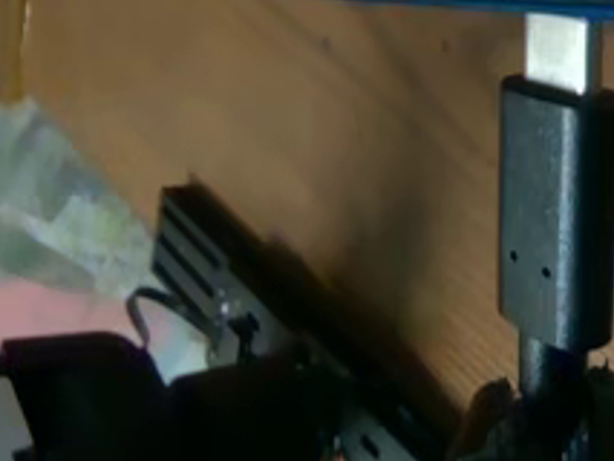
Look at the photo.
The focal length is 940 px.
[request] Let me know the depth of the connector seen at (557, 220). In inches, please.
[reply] 3.3
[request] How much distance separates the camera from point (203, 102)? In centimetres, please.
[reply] 60.1
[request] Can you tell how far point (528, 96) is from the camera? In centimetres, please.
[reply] 8.4
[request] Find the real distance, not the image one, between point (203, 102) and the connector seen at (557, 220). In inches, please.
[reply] 20.8
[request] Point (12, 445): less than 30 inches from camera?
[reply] Yes
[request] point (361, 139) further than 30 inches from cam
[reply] No
